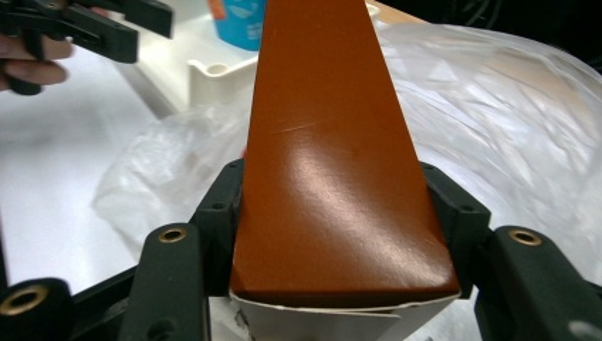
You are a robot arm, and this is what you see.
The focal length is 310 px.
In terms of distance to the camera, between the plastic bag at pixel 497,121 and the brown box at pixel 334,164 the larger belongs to the plastic bag.
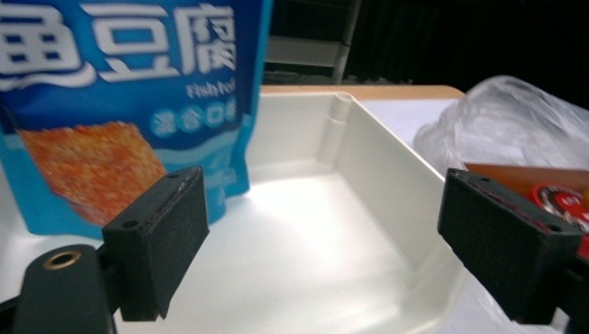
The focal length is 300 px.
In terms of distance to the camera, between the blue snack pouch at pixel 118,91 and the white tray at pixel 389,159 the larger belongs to the white tray.
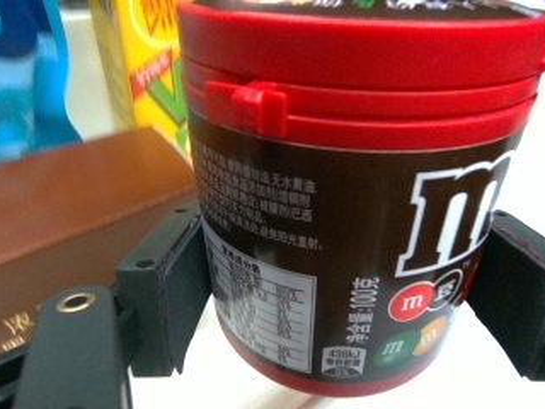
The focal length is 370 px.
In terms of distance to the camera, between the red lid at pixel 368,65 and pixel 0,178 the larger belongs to pixel 0,178.
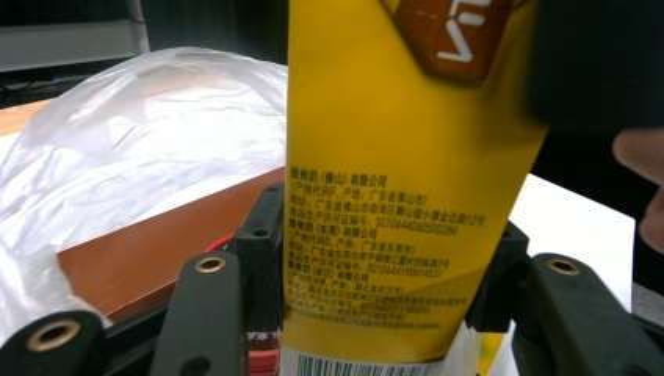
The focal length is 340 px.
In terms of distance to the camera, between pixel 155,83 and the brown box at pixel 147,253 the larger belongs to pixel 155,83.
